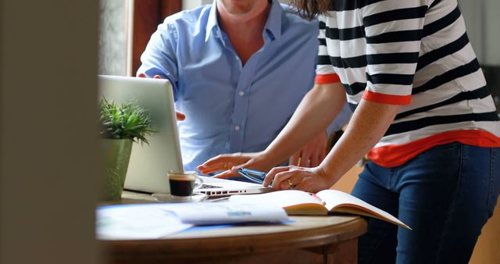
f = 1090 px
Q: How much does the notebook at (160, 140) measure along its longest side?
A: 0.35 m
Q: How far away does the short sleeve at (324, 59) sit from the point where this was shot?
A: 2.72 m
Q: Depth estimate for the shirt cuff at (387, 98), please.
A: 2.32 m
